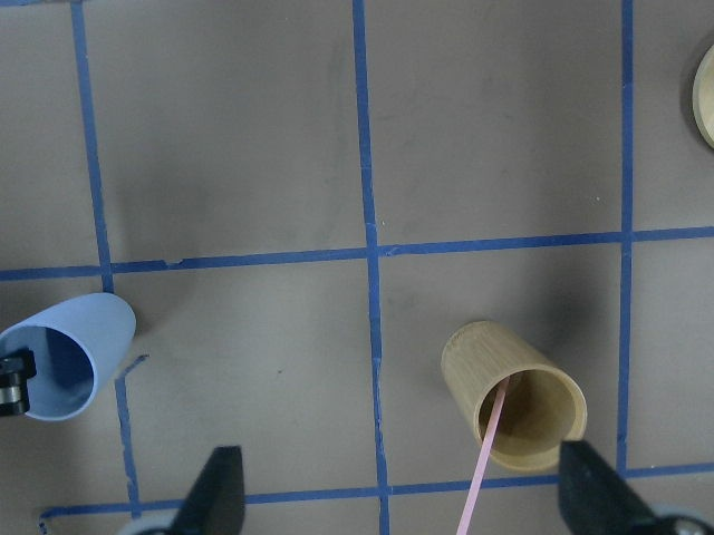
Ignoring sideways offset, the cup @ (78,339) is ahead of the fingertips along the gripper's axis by 20.6 cm.
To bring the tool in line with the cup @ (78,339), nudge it left.
